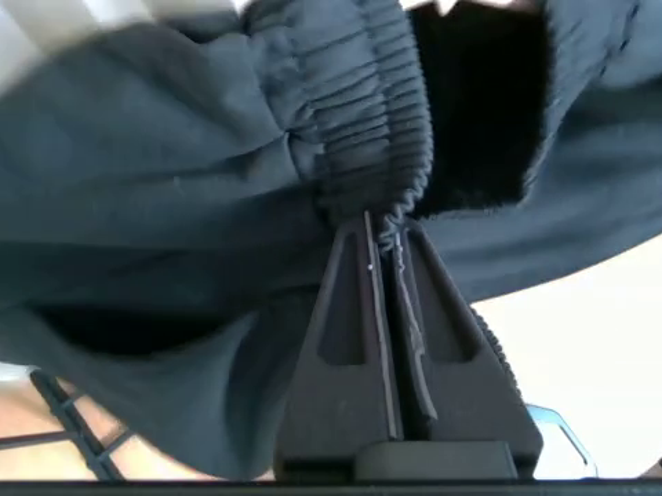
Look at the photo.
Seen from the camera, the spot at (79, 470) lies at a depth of 112.0 cm.
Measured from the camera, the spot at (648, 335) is 123.6 cm away.
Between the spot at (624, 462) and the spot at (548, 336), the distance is 35.4 cm.
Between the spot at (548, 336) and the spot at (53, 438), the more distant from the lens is the spot at (548, 336).
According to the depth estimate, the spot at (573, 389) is 118.6 cm from the camera.
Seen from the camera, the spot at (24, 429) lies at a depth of 117.2 cm.
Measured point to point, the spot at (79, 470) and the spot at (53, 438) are 13.6 cm apart.
